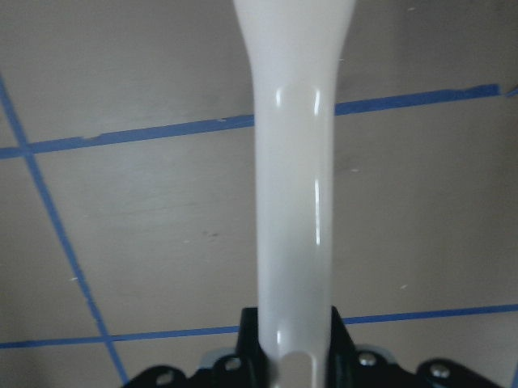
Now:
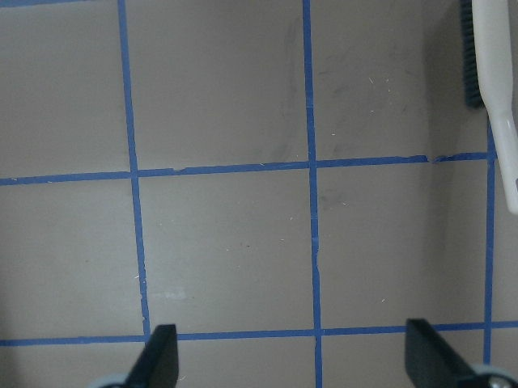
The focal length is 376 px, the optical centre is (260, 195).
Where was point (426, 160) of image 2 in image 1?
[492, 95]
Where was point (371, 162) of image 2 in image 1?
[401, 105]
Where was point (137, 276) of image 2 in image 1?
[74, 278]
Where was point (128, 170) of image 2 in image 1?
[14, 145]
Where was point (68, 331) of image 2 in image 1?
[10, 336]
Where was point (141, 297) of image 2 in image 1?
[86, 299]
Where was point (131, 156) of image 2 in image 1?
[13, 125]
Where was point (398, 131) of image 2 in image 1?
[451, 47]
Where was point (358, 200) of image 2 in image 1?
[376, 165]
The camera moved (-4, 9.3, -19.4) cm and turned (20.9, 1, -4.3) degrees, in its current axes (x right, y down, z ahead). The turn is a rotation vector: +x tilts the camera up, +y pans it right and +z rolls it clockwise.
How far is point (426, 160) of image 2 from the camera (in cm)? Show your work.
Match in image 1: (492, 95)
Lens distortion: small
Without the rotation = (492, 95) rotated by (-20.9, -1, 4.3) degrees = (480, 252)
Disparity in y = 252 - 160 = 92 px
Pixels from centre = 252 - 195 = 57 px
Depth = (focal length * move down - pixels from centre * move ahead) / disparity = (376 * 9.3 - 57 * (-19.4)) / 92 = (3496.8 - (-1105.8)) / 92 = 4602.6 / 92 = 50.0 cm
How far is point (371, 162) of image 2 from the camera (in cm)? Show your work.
Match in image 1: (401, 105)
Lens distortion: small
Without the rotation = (401, 105) rotated by (-20.9, -1, 4.3) degrees = (393, 254)
Disparity in y = 254 - 162 = 92 px
Pixels from centre = 254 - 195 = 59 px
Depth = (focal length * move down - pixels from centre * move ahead) / disparity = (376 * 9.3 - 59 * (-19.4)) / 92 = (3496.8 - (-1144.6)) / 92 = 4641.4 / 92 = 50.4 cm
